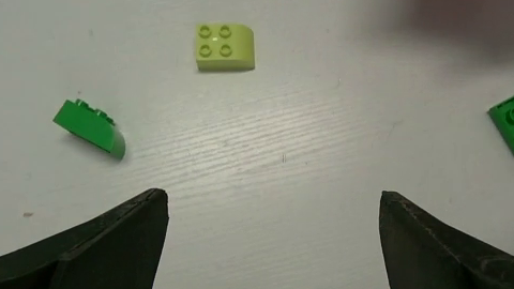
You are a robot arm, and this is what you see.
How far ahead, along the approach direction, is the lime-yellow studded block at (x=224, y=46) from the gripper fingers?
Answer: 195 mm along the approach axis.
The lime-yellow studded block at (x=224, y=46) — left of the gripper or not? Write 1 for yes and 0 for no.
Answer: 1
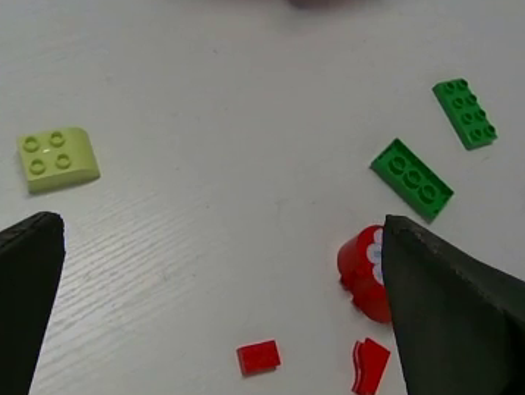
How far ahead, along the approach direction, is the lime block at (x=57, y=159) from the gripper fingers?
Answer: 151 mm along the approach axis.
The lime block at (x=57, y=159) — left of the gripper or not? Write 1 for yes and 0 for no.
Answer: 1
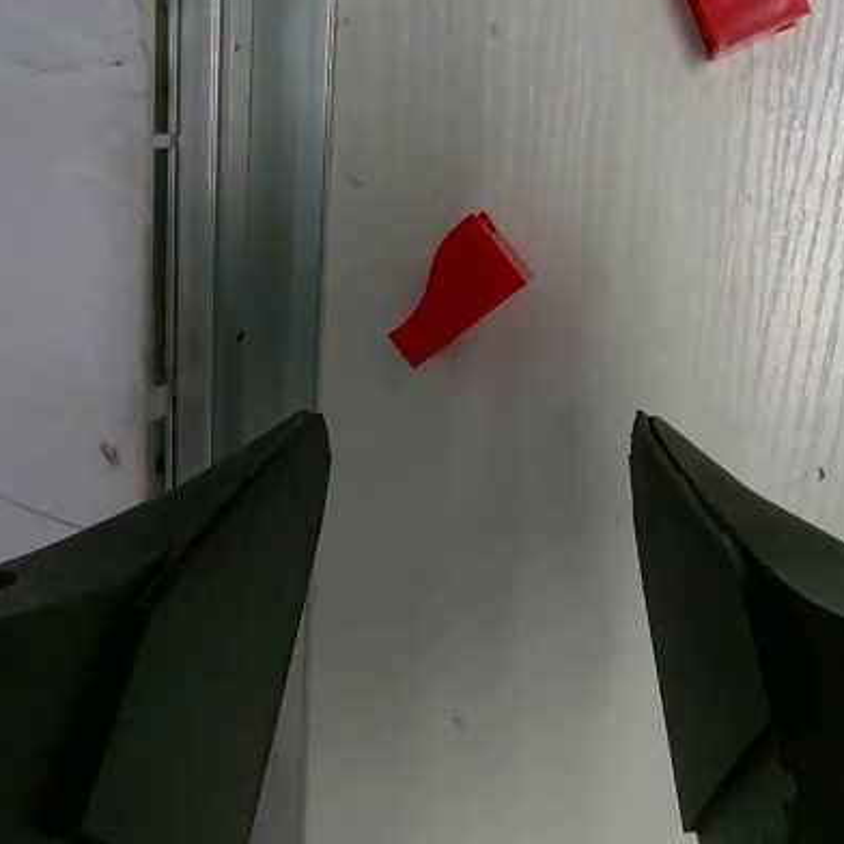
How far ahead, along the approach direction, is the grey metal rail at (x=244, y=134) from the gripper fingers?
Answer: 80 mm along the approach axis.
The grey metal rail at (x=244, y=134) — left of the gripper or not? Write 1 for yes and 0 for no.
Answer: 1
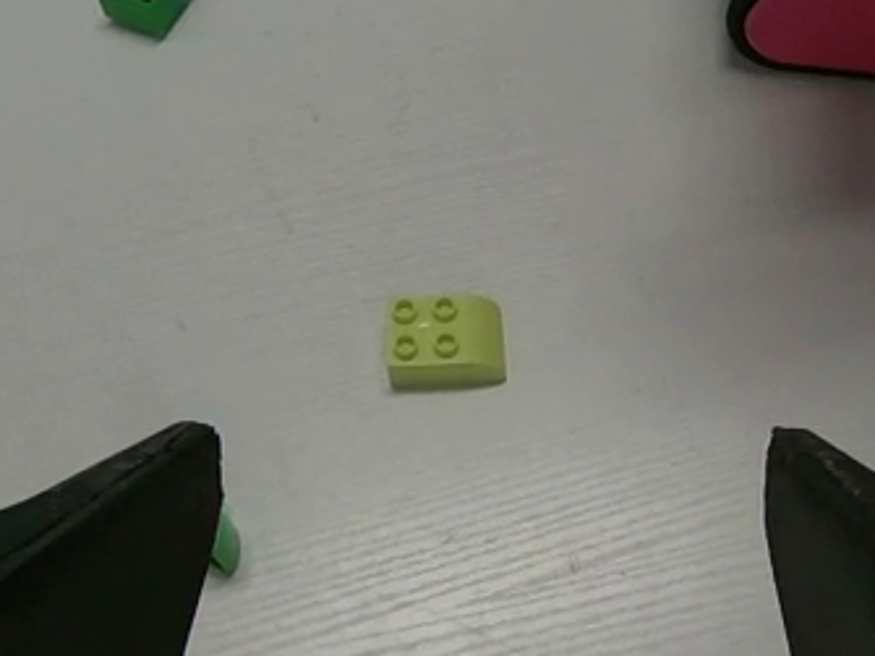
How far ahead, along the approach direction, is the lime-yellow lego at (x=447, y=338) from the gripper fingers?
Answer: 176 mm along the approach axis.
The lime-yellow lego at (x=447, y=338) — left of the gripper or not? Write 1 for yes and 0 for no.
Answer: 1
